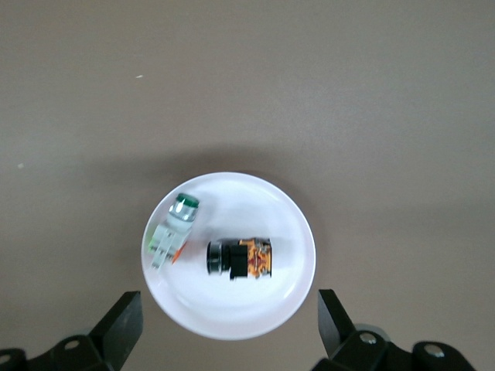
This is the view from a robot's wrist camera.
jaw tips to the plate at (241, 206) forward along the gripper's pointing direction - 16.1 centimeters.
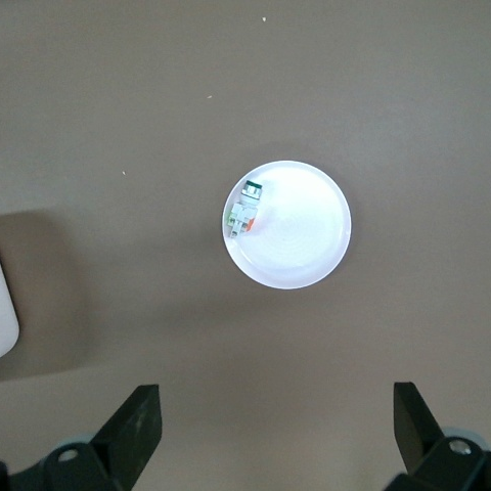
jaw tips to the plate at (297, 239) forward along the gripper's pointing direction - 42.4 centimeters.
